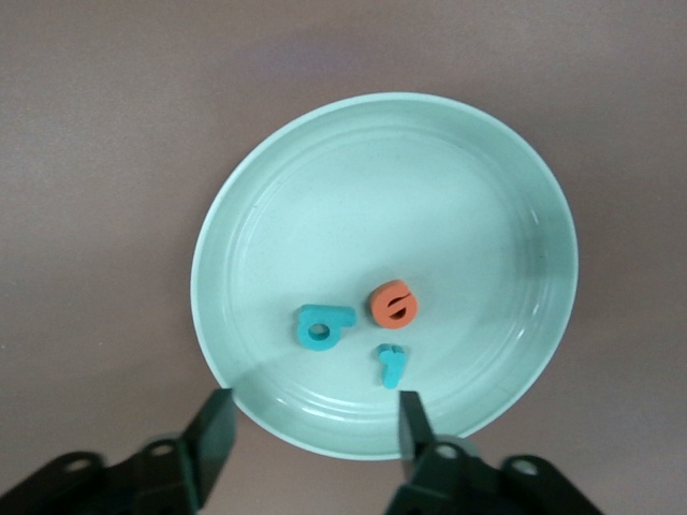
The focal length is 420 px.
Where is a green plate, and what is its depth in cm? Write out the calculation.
Location: (269, 215)
Edge pixels: (197, 336), (571, 213)
Size in the image = sqrt((571 - 197)^2 + (336 - 213)^2) = 394 px
Real size ≈ 19.5 cm
Depth = focal length * real size / size in the image = 420 * 19.5 / 394 = 20.8 cm
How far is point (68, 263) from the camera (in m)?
0.214
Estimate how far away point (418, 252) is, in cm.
22.8
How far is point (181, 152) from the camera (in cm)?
20.4
